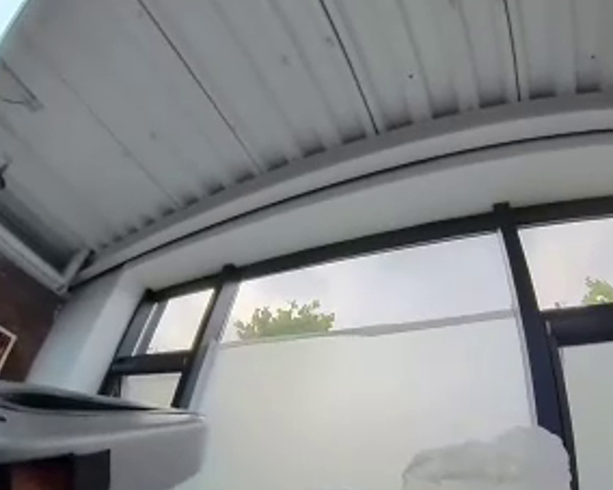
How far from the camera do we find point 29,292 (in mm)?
2563

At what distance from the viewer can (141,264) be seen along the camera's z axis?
7.799 feet

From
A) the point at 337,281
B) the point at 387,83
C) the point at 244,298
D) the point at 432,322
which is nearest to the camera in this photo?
the point at 432,322

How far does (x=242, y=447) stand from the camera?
1.239 meters

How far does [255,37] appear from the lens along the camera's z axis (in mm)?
1473

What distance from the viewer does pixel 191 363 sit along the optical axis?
66.08 inches

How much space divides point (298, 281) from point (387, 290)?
56.3cm

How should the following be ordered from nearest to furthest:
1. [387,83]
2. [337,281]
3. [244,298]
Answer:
[387,83] < [337,281] < [244,298]

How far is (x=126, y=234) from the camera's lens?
2.641m

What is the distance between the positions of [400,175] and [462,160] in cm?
29.0

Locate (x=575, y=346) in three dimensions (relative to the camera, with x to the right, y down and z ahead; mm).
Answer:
(963, 305, 921)

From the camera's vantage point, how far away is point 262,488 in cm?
105.9

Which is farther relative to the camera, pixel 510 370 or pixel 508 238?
pixel 508 238

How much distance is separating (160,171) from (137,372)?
1.354 m

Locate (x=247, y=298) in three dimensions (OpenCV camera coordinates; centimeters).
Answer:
(-37.4, 32.9, 202.0)

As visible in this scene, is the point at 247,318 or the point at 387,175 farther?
the point at 247,318

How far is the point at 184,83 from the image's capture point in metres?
1.670

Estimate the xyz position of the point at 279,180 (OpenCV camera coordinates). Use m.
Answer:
(-0.146, -0.355, 1.832)

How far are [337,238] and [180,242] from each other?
1.099 m

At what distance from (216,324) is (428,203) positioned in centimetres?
136.6

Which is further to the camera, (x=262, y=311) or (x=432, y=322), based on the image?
(x=262, y=311)

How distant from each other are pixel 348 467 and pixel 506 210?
4.384 ft

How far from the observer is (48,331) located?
102.23 inches
